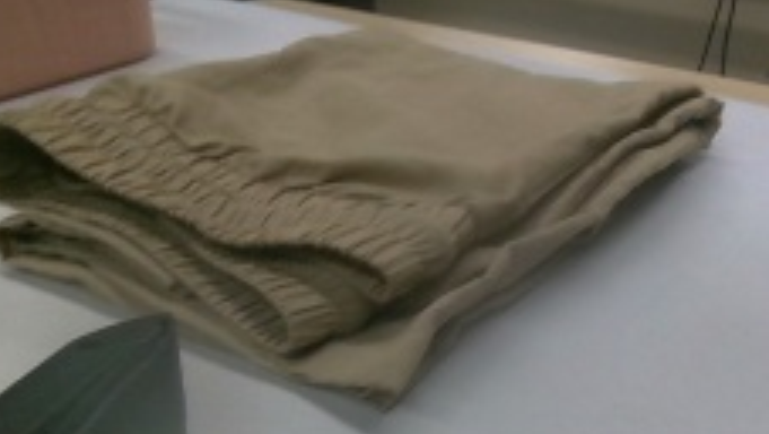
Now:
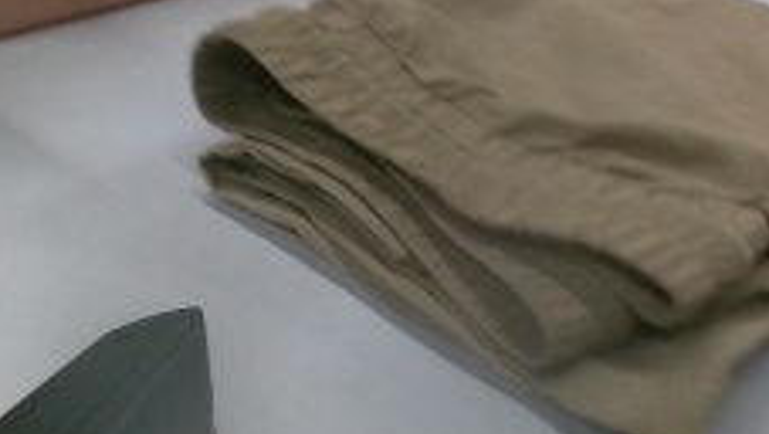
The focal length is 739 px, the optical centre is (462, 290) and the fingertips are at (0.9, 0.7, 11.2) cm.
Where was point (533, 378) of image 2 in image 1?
[285, 361]
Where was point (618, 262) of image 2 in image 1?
[337, 253]
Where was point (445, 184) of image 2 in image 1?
[201, 219]
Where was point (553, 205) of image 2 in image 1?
[293, 222]
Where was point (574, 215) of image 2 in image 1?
[307, 226]
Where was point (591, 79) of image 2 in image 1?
[347, 134]
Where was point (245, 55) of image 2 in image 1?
[22, 139]
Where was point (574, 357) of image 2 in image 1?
[318, 340]
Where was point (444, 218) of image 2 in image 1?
[206, 248]
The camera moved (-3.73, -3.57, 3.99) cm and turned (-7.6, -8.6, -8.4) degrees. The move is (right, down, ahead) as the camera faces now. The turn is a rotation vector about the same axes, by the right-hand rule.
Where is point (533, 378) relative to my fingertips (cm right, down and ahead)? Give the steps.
Same point in image 1: (285, 361)
Lens distortion: small
With the camera's turn undone = (285, 361) rotated by (7.6, 8.6, 8.4) degrees = (398, 244)
Parallax in x = 398 − 533 = -135 px
Pixels from centre = 398 − 462 = -64 px
Depth = (focal length × move right − pixels from centre × move ahead) ÷ parallax = (739 × (-3.73) − (-64) × 3.99) ÷ (-135) = (-2756.47 − (-255.36)) ÷ (-135) = -2501.11 ÷ (-135) = 18.5 cm
Right of the camera = (x − centre x) × depth ÷ focal length = (533 − 462) × 18.5 ÷ 739 = 1.8 cm
Down from the camera = (y − centre y) × depth ÷ focal length = (378 − 290) × 18.5 ÷ 739 = 2.2 cm
From the fingertips = (right, down, depth) − fingertips = (1.8, 2.2, 18.5) − (0.9, 0.7, 11.2) = (0.9, 1.5, 7.3) cm
Between the fingers? no
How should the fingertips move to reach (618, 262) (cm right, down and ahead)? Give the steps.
Same point in image 1: (337, 253)
Lens distortion: small
With the camera's turn undone = (337, 253) rotated by (7.6, 8.6, 8.4) degrees = (462, 145)
Parallax in x = 462 − 618 = -156 px
Pixels from centre = 462 − 462 = 0 px
Depth = (focal length × move right − pixels from centre × move ahead) ÷ parallax = (739 × (-3.73) − 0 × 3.99) ÷ (-156) = (-2756.47 − 0) ÷ (-156) = -2756.47 ÷ (-156) = 17.7 cm
Right of the camera = (x − centre x) × depth ÷ focal length = (618 − 462) × 17.7 ÷ 739 = 3.7 cm
Down from the camera = (y − centre y) × depth ÷ focal length = (262 − 290) × 17.7 ÷ 739 = -0.7 cm
From the fingertips = (right, down, depth) − fingertips = (3.7, -0.7, 17.7) − (0.9, 0.7, 11.2) = (2.8, -1.4, 6.5) cm
Between the fingers? no
